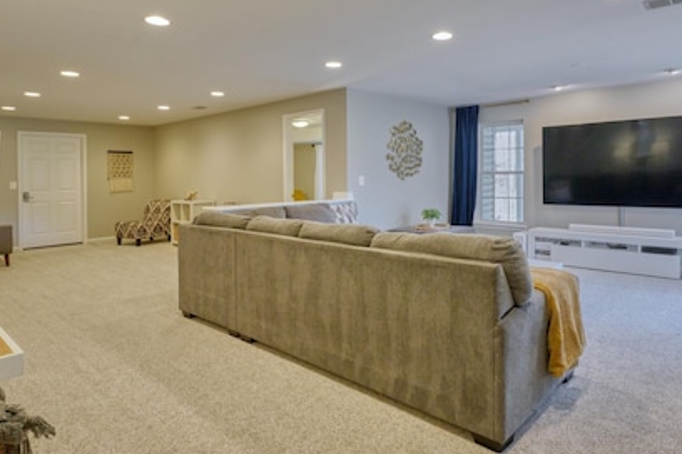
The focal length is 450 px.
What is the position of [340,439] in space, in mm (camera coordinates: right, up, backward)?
(12, -940, -2167)

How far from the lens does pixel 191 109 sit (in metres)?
7.34

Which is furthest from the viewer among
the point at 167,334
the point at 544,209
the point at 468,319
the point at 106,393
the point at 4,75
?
the point at 544,209

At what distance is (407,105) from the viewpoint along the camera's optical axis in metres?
6.46

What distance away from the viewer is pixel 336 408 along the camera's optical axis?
7.99ft

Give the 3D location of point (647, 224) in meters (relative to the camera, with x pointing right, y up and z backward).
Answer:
(3.87, 0.04, -5.38)

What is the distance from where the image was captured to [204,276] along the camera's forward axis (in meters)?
3.75

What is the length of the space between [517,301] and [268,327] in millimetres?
1722

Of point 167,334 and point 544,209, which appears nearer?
point 167,334

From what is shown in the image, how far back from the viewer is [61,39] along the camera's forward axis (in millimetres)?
3654

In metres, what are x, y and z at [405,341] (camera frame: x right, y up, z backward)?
(0.33, -0.55, -2.29)

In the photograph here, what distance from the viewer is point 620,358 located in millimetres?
2862

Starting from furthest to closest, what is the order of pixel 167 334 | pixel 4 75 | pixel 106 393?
pixel 4 75
pixel 167 334
pixel 106 393

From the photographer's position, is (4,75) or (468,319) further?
(4,75)

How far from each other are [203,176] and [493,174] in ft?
16.6

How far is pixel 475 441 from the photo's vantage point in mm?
2093

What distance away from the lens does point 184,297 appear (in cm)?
398

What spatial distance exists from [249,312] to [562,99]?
5071 mm

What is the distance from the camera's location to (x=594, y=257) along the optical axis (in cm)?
525

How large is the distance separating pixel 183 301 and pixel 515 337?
9.50ft

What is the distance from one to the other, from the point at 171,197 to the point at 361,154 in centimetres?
496

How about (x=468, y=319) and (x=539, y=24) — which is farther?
(x=539, y=24)

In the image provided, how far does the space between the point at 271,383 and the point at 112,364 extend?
1083 millimetres
